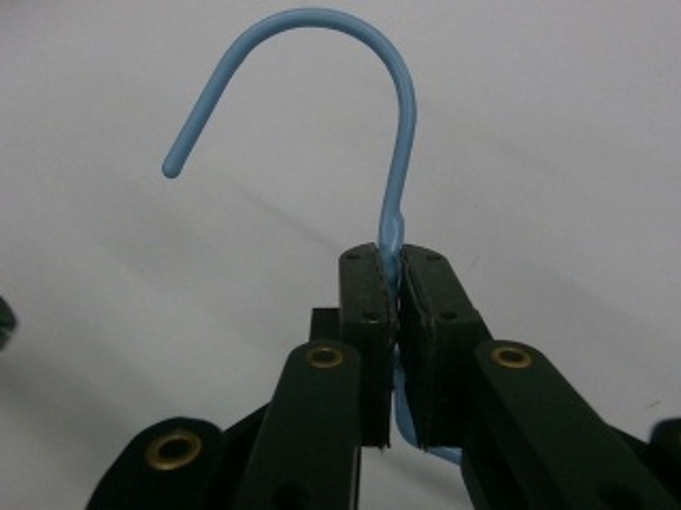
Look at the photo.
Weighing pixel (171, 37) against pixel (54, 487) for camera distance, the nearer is pixel (54, 487).
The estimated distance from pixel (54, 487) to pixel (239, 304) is 8.2 centimeters.
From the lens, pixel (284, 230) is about 18.6 centimeters away.
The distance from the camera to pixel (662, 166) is 19.0 centimeters.
